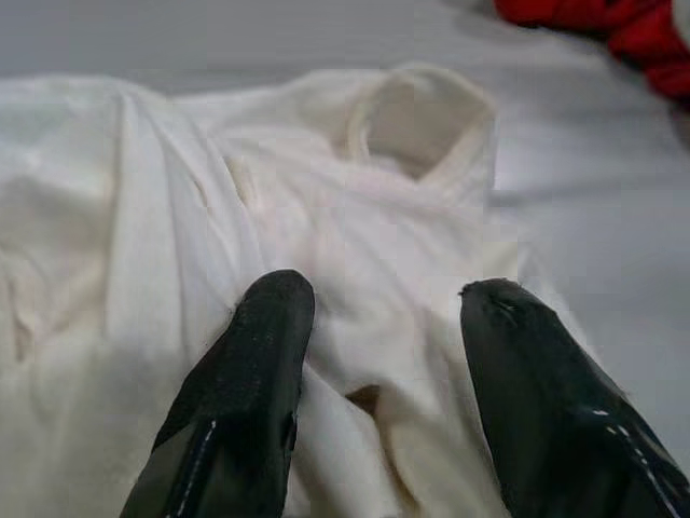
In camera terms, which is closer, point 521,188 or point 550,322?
point 550,322

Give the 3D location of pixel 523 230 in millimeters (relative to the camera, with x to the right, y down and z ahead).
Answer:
(72, -12, 179)

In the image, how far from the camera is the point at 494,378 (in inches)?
3.06

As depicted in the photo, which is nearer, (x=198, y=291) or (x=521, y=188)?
(x=198, y=291)

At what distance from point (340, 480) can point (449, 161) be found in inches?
4.95

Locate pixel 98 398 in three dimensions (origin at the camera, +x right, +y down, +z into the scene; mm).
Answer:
(-44, 24, 76)

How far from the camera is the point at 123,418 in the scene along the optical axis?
2.92 inches

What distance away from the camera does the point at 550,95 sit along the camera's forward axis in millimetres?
246

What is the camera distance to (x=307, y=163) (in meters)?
0.16

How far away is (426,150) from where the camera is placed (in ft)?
0.60

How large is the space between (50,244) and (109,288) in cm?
2.7

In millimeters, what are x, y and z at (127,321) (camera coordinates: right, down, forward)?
(-43, 12, 84)

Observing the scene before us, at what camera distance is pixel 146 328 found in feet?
0.28

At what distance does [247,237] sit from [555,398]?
0.08 m

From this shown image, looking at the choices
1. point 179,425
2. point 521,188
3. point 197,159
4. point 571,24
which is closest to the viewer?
point 179,425

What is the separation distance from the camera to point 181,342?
0.275 feet

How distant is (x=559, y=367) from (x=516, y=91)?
0.736 feet

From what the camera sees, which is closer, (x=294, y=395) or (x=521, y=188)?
(x=294, y=395)

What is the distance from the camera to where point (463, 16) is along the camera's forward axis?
0.30 m

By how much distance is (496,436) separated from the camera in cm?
7.6

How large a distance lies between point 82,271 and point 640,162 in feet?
0.80

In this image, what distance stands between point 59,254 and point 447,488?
9.8cm

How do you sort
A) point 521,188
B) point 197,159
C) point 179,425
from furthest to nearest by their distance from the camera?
point 521,188, point 197,159, point 179,425
